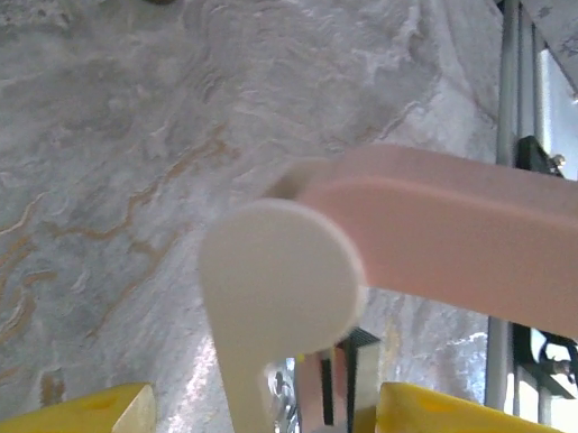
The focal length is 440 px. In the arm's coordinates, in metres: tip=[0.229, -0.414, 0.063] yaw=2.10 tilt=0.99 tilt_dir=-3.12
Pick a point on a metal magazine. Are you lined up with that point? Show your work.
Metal magazine: pixel (339, 404)
Spot straight below the gripper: (266, 407)
Error right in the picture ≈ 0.004 m
Error up in the picture ≈ 0.001 m
Picture right, in the arm's axes = (cos(yaw), sin(yaw)) = (cos(2.10), sin(2.10)) = (-0.505, 0.863)
Picture up, in the arm's axes = (-sin(yaw), cos(yaw)) = (-0.863, -0.505)
Move = error right · picture right + error up · picture up = 0.004 · (-0.505, 0.863) + 0.001 · (-0.863, -0.505) = (-0.003, 0.003) m
Target = tip + move = (0.229, -0.414) + (-0.003, 0.003) = (0.226, -0.411) m
Distance to move = √((-0.003)² + 0.003²) = 0.004 m
Lined up (within 0.02 m)? 0.004 < 0.02, so yes
